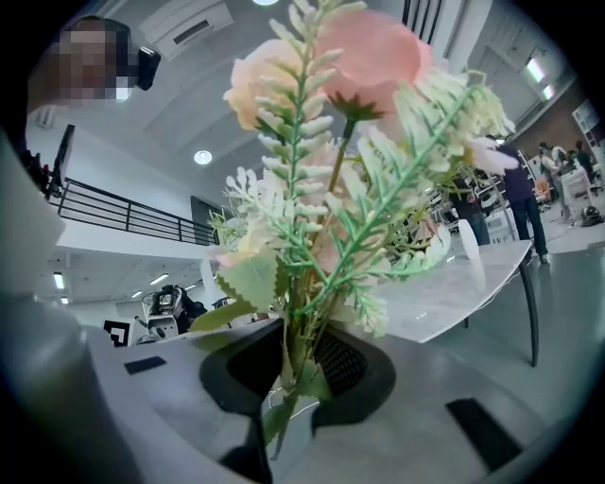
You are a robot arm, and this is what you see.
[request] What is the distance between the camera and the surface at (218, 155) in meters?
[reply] Roughly 4.48 m.
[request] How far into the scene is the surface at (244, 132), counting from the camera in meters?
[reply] Roughly 4.09 m.
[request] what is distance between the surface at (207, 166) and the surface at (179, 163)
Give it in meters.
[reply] Roughly 1.12 m.
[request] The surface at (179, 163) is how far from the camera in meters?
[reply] Roughly 3.75 m.
